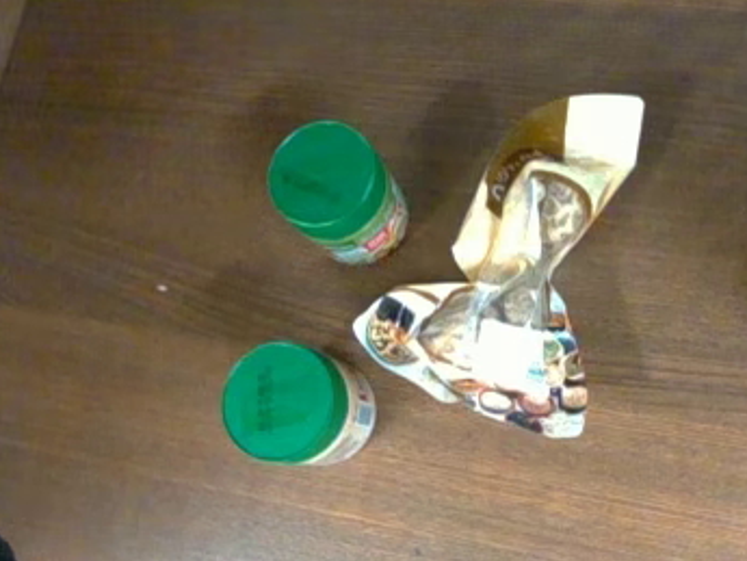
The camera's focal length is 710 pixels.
Input: Looking from the camera, on which side of the green cap at (284, 386) would you find the foil pouch at (473, 338), right or left?
(1) left
(2) right
Output: 2
Input: If the green cap at (284, 386) and the foil pouch at (473, 338) swapped places, on which side of the green cap at (284, 386) would the foil pouch at (473, 338) then be in the image, right or left?
(1) left
(2) right
Output: 1
